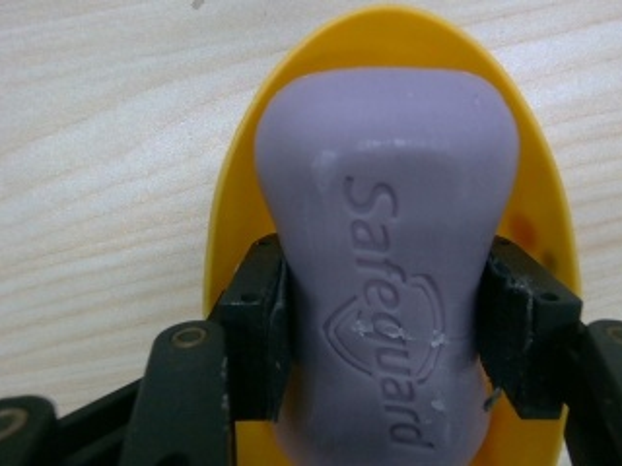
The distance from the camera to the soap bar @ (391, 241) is 6.5 cm.
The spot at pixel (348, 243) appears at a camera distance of 6.6 cm.
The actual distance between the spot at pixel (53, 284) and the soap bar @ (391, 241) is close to 12.7 cm.
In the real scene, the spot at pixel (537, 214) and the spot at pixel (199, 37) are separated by 11.5 cm, point to point.
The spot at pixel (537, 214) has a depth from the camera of 8.5 cm.
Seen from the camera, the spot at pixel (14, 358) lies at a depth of 14.8 cm.
